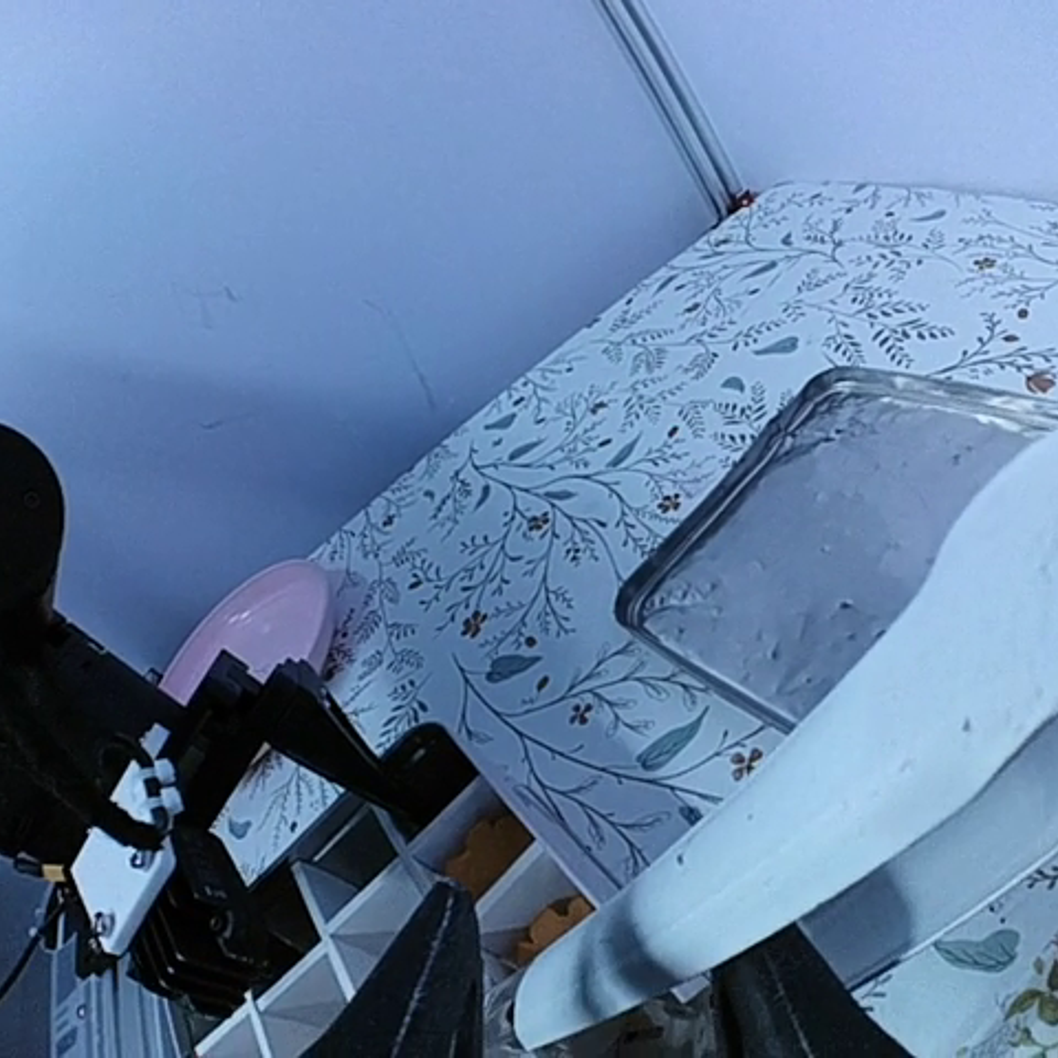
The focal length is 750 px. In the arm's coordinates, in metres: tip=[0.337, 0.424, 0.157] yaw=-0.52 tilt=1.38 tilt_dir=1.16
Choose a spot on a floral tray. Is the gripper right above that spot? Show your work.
Floral tray: pixel (1050, 975)
Spot straight below the gripper: (595, 909)
Error right in the picture ≈ 0.063 m
Error up in the picture ≈ 0.001 m
Picture right, in the arm's axes = (cos(yaw), sin(yaw)) = (cos(-0.52), sin(-0.52)) = (0.868, -0.497)
Picture up, in the arm's axes = (-sin(yaw), cos(yaw)) = (0.497, 0.868)
Move = error right * picture right + error up * picture up = 0.063 * (0.868, -0.497) + 0.001 * (0.497, 0.868) = (0.055, -0.030) m
New position = tip + move = (0.337, 0.424) + (0.055, -0.030) = (0.392, 0.394) m
Distance to move = sqrt(0.055^2 + (-0.030)^2) = 0.063 m
Lined up (within 0.02 m)? 0.063 >= 0.02, so no
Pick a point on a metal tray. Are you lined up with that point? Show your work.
Metal tray: pixel (794, 563)
Spot straight below the gripper: (595, 909)
Error right in the picture ≈ 0.024 m
Error up in the picture ≈ 0.198 m
Picture right, in the arm's axes = (cos(yaw), sin(yaw)) = (cos(-0.52), sin(-0.52)) = (0.868, -0.497)
Picture up, in the arm's axes = (-sin(yaw), cos(yaw)) = (0.497, 0.868)
Move = error right * picture right + error up * picture up = 0.024 * (0.868, -0.497) + 0.198 * (0.497, 0.868) = (0.119, 0.160) m
New position = tip + move = (0.337, 0.424) + (0.119, 0.160) = (0.456, 0.584) m
Distance to move = sqrt(0.119^2 + 0.160^2) = 0.199 m
Lined up (within 0.02 m)? 0.199 >= 0.02, so no
